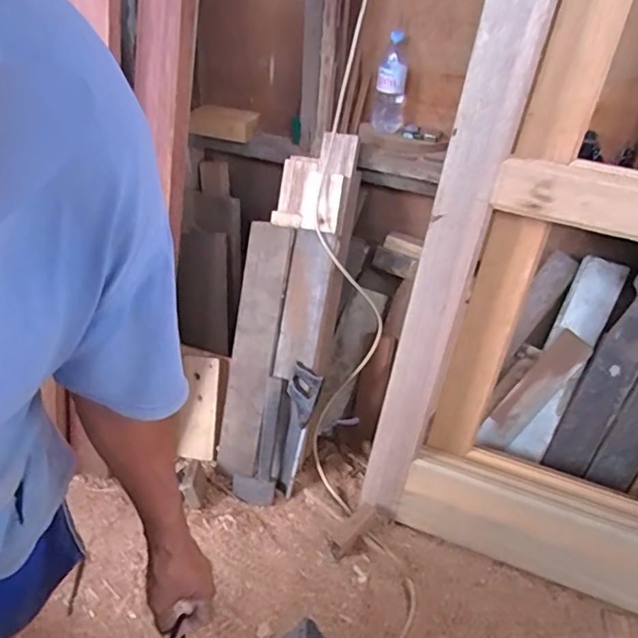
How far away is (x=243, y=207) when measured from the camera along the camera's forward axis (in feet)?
5.038

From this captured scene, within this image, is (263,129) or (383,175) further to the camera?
(263,129)

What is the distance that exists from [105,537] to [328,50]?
1271mm

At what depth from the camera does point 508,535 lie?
1.243 meters

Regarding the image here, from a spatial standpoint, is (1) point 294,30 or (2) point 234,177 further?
(2) point 234,177

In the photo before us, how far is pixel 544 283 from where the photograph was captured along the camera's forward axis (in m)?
1.458

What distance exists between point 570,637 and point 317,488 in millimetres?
646

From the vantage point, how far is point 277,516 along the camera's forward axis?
134.5 cm

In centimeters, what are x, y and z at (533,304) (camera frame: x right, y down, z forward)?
(58.7, -3.8, 149.1)

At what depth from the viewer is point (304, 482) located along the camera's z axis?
141.9cm

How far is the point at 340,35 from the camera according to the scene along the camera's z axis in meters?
1.274

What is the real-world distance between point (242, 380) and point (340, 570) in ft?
1.685

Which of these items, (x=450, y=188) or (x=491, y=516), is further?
(x=491, y=516)

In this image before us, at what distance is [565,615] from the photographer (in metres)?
1.220

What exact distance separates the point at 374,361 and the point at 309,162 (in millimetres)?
584

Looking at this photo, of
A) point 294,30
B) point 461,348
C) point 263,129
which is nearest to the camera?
point 461,348

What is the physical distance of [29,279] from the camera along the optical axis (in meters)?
0.260

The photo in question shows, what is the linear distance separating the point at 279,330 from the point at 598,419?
0.838 meters

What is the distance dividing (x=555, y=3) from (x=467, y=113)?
0.197 m

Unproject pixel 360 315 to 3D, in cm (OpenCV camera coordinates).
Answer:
(12.2, -0.9, 160.4)

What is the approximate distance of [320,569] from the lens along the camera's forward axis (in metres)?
1.243

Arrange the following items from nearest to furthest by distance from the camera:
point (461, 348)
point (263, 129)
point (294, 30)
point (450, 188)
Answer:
1. point (450, 188)
2. point (461, 348)
3. point (294, 30)
4. point (263, 129)

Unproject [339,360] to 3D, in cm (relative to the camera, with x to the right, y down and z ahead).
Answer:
(6.0, 12.0, 157.7)
